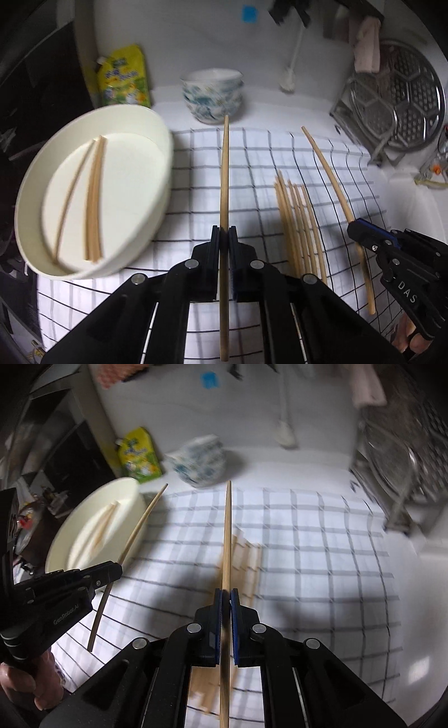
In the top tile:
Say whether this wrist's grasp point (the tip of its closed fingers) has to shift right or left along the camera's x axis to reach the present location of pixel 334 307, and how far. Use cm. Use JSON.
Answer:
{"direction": "right", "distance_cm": 4.5}

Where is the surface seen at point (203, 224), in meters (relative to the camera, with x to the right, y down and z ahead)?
(-0.027, 0.047, 0.221)

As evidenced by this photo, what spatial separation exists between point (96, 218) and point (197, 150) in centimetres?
19.5

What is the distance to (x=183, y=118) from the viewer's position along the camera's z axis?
1.149ft

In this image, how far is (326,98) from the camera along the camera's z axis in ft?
1.35

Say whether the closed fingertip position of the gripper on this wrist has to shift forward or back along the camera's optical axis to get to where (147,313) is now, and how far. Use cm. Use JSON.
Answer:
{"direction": "back", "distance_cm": 7.7}

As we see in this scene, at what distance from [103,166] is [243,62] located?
37.4cm

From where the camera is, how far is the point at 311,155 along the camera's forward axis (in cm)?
30.6

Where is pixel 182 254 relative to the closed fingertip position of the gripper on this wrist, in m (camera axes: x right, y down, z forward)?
(-0.051, 0.047, 0.065)

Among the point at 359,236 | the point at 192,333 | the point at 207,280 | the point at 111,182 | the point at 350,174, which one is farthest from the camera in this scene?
the point at 350,174

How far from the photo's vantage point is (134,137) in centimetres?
26.9

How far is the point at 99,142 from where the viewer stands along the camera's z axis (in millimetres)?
253

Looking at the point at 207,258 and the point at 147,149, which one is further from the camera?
the point at 147,149

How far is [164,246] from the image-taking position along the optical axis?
19.9 centimetres

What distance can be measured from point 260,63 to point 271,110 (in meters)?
0.13

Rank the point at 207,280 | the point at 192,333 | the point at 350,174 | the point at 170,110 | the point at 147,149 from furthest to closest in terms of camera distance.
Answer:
the point at 170,110, the point at 350,174, the point at 147,149, the point at 192,333, the point at 207,280

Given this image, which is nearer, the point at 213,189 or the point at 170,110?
the point at 213,189

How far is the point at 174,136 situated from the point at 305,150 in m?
0.25

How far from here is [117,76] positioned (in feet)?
0.93

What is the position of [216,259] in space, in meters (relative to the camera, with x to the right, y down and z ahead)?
(-0.004, 0.037, 0.085)

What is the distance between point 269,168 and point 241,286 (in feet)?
0.78

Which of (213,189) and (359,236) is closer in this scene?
(359,236)

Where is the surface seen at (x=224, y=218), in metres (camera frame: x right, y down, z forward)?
(0.000, 0.024, 0.131)

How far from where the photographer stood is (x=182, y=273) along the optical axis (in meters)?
0.07

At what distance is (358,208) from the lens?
0.25 m

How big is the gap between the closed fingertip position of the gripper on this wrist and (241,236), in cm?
9.2

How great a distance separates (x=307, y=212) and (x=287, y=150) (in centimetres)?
12.6
